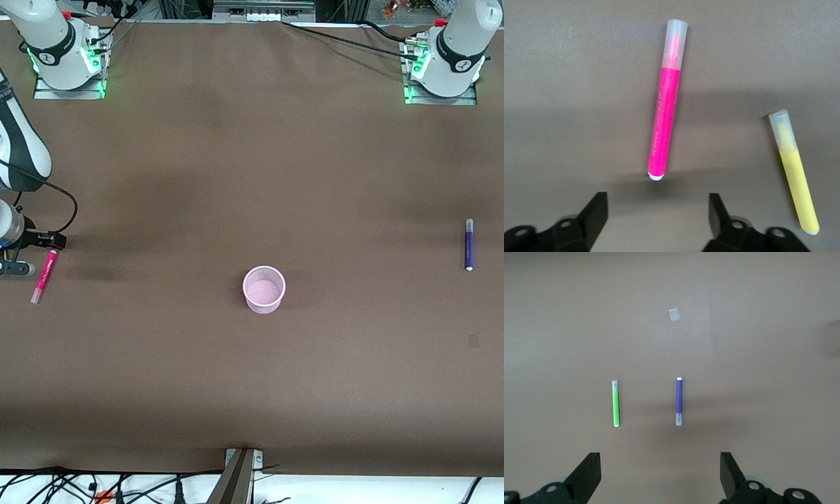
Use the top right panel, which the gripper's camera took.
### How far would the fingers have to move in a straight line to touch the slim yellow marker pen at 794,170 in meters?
Around 0.12m to the slim yellow marker pen at 794,170.

